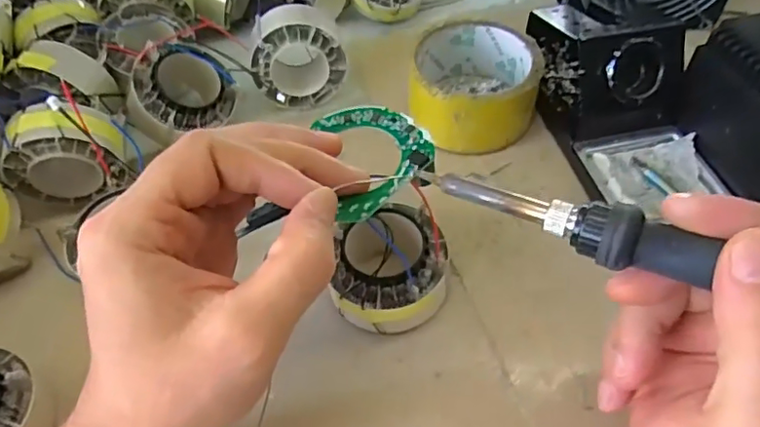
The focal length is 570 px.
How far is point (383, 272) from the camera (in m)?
0.280
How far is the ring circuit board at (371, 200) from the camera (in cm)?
24.6
